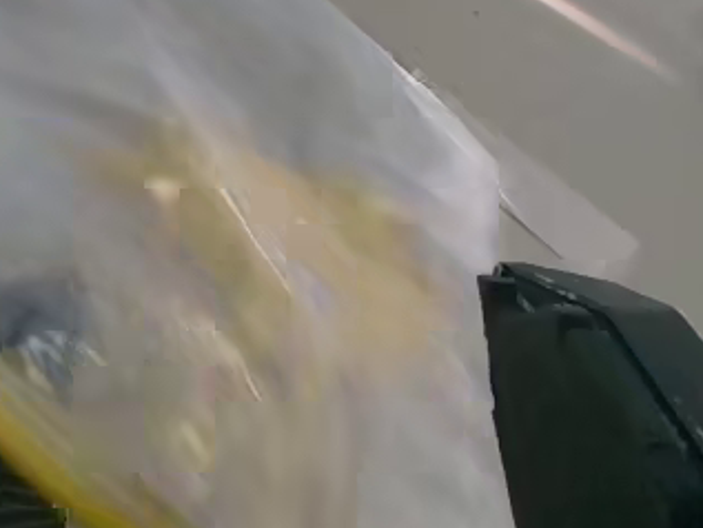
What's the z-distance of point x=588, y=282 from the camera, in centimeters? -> Maybe 9.4 centimeters.
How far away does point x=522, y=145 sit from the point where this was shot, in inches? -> It's about 10.0 inches away.
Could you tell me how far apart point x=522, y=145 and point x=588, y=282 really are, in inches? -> roughly 6.5 inches
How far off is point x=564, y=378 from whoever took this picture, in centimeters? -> Looks like 8.2 centimeters.
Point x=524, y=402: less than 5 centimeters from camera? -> No.
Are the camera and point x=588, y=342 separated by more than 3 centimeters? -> Yes.
